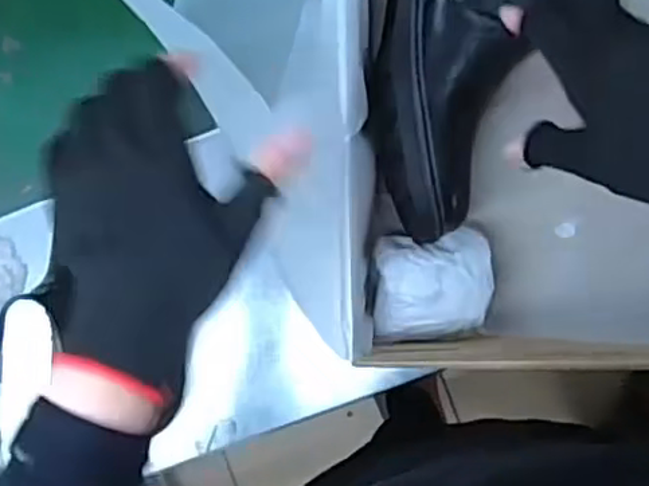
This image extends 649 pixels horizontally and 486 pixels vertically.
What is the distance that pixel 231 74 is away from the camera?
1.799 ft

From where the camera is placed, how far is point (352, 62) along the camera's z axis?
0.465m

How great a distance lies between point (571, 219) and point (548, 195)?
24 mm

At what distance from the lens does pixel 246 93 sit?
54.9 centimetres

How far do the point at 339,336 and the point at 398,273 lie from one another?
0.062 m

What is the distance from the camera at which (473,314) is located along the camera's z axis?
1.700ft

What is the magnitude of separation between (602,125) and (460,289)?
15.3cm

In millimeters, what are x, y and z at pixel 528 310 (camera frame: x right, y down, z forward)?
(148, 49, 576)

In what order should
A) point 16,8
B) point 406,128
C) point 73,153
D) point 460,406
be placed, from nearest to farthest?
point 73,153 < point 406,128 < point 16,8 < point 460,406

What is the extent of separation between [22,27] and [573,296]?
494 millimetres

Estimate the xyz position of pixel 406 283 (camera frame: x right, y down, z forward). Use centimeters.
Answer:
(5.2, 2.6, 50.2)

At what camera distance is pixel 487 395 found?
1.378 meters

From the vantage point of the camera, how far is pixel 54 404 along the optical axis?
0.363 meters

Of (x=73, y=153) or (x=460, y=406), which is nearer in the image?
(x=73, y=153)

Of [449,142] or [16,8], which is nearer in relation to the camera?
[449,142]

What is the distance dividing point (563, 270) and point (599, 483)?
0.792 ft

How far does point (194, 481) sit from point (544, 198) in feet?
3.216

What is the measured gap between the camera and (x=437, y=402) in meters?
1.285

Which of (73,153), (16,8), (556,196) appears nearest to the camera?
(73,153)

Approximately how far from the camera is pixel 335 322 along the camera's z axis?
18.77 inches

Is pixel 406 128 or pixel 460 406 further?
pixel 460 406

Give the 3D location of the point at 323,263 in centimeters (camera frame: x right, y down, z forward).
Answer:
(-0.1, 1.3, 50.0)

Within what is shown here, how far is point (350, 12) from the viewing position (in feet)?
1.524
